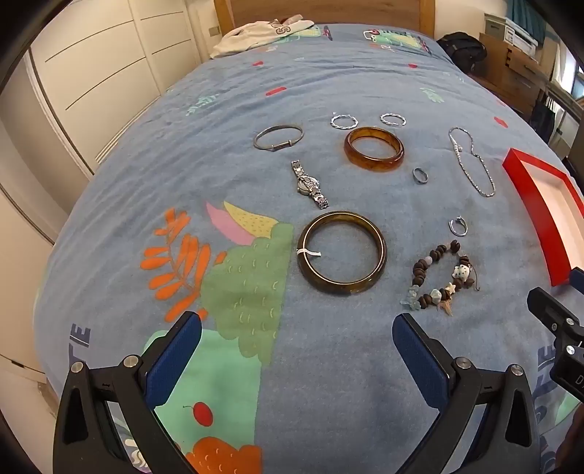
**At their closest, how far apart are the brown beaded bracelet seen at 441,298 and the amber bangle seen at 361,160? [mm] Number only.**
104

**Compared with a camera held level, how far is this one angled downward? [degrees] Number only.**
57

